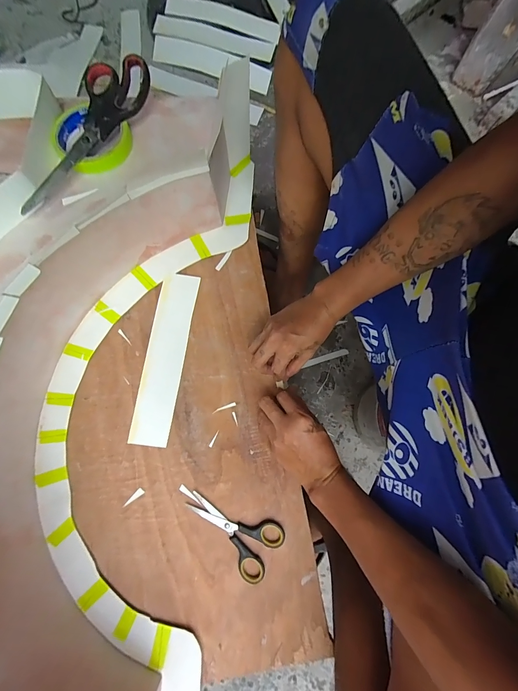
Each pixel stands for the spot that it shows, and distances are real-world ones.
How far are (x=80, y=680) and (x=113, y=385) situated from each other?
1.060ft

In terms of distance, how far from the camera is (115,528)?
1.334ft

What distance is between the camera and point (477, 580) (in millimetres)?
273

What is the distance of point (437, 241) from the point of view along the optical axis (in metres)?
0.288

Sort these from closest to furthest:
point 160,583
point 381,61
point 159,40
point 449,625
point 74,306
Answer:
point 449,625 < point 381,61 < point 160,583 < point 74,306 < point 159,40

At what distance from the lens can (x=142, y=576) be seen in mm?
395

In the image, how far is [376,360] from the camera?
15.84 inches

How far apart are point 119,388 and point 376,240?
1.319ft

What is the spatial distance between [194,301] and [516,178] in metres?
0.398

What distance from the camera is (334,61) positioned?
0.946 feet

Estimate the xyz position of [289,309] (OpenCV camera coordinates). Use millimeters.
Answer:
(42, -50, 410)

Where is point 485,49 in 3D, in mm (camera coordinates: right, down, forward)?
(608, -795, 804)

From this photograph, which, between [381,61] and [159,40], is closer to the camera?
[381,61]

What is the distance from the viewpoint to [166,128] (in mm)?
397

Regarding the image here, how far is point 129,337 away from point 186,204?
0.218 m

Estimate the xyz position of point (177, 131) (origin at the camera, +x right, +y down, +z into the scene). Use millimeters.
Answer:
(-108, -283, 395)

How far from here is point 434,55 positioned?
3.055 ft

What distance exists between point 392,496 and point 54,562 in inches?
17.25

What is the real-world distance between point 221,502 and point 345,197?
0.424 metres

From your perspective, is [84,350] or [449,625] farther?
[84,350]

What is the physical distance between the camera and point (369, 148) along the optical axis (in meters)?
0.314

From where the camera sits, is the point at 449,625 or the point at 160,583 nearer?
the point at 449,625

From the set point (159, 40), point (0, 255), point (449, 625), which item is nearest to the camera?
point (449, 625)
